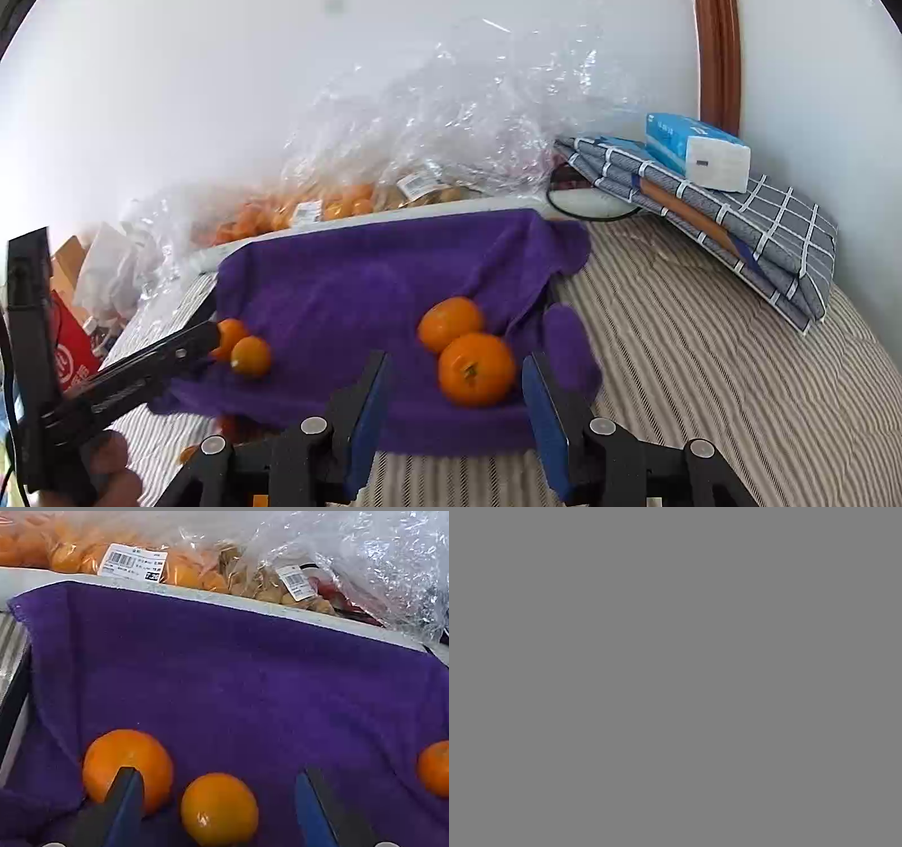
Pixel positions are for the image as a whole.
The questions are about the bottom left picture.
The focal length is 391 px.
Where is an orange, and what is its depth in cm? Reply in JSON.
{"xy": [219, 809], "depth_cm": 15.2}
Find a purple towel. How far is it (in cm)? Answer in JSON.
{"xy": [257, 681], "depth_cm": 27.2}
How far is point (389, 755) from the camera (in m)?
0.24
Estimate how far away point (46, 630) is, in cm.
20.8
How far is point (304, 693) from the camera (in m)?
0.28
